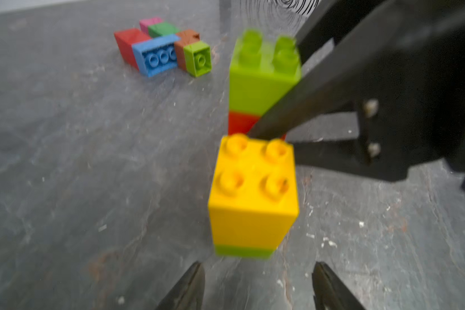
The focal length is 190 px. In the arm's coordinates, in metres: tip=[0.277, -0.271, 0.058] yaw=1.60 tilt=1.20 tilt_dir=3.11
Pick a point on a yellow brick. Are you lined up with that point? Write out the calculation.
Yellow brick: at (253, 194)
Where the gripper would land if it went straight down: (249, 298)
Offset right in the picture ≈ -0.009 m, ignoring height (the point only appears right of the landing spot because of the viewpoint)
Offset up in the picture ≈ 0.014 m
Picture right, in the arm's axes = (cos(yaw), sin(yaw)) = (cos(1.60), sin(1.60)) = (-0.029, 1.000)
Picture up, in the arm's axes = (-sin(yaw), cos(yaw)) = (-1.000, -0.029)
Move = offset right × picture right + offset up × picture up = -0.009 × (-0.029, 1.000) + 0.014 × (-1.000, -0.029) = (-0.014, -0.009) m
Goal = tip + move = (0.277, -0.271) + (-0.014, -0.009) = (0.263, -0.280) m
Length of the move = √((-0.014)² + (-0.009)²) = 0.017 m
Lined up (within 0.02 m)? 0.017 < 0.02, so yes
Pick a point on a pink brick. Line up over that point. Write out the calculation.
Pink brick: at (146, 23)
Where the gripper would land if it went straight down: (249, 298)
Offset right in the picture ≈ -0.169 m
Offset up in the picture ≈ 0.317 m
Picture right, in the arm's axes = (cos(yaw), sin(yaw)) = (cos(1.60), sin(1.60)) = (-0.029, 1.000)
Picture up, in the arm's axes = (-sin(yaw), cos(yaw)) = (-1.000, -0.029)
Move = offset right × picture right + offset up × picture up = -0.169 × (-0.029, 1.000) + 0.317 × (-1.000, -0.029) = (-0.312, -0.178) m
Goal = tip + move = (0.277, -0.271) + (-0.312, -0.178) = (-0.035, -0.449) m
Length of the move = √((-0.312)² + (-0.178)²) = 0.359 m
Lined up before the move (within 0.02 m)? 0.359 ≥ 0.02, so no
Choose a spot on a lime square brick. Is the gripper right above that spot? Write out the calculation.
Lime square brick: at (265, 65)
Where the gripper would land if it went straight down: (249, 298)
Offset right in the picture ≈ -0.006 m, ignoring height (the point only appears right of the landing spot because of the viewpoint)
Offset up in the picture ≈ 0.061 m
Picture right, in the arm's axes = (cos(yaw), sin(yaw)) = (cos(1.60), sin(1.60)) = (-0.029, 1.000)
Picture up, in the arm's axes = (-sin(yaw), cos(yaw)) = (-1.000, -0.029)
Move = offset right × picture right + offset up × picture up = -0.006 × (-0.029, 1.000) + 0.061 × (-1.000, -0.029) = (-0.061, -0.008) m
Goal = tip + move = (0.277, -0.271) + (-0.061, -0.008) = (0.216, -0.279) m
Length of the move = √((-0.061)² + (-0.008)²) = 0.062 m
Lined up (within 0.02 m)? 0.062 ≥ 0.02, so no
